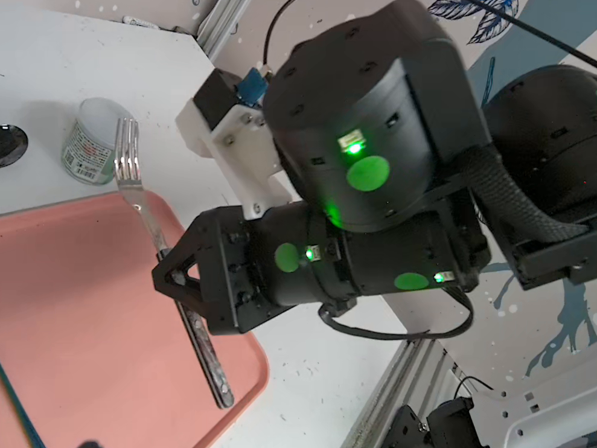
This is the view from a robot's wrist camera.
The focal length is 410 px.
how far apart the spot at 51,209 and the small jar near 92,142
Measure in inches. No need to be exact. Just the number.
=> 3
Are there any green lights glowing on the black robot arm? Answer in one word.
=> Yes
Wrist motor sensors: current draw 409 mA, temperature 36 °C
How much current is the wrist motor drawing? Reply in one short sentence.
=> The wrist motor is drawing 409 mA.
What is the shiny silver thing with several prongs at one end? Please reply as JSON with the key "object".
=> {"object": "fork"}
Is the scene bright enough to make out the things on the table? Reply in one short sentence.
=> Yes, the scene is well lit and the things on the table are easy to make out.
the depth at the small jar near 92,142, in inches? No need to be exact. Just the number.
=> 16
